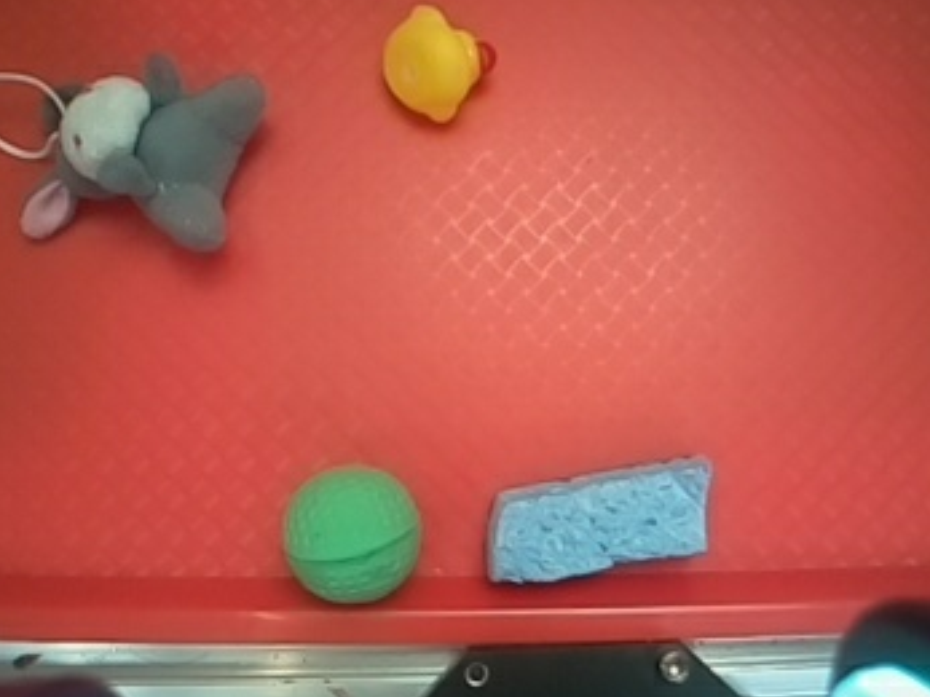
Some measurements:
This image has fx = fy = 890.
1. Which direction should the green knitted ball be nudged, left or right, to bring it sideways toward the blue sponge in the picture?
right
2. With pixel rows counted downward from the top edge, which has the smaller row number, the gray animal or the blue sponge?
the gray animal
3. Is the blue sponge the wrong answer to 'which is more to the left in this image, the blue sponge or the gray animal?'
yes
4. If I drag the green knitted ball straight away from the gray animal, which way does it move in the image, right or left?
right
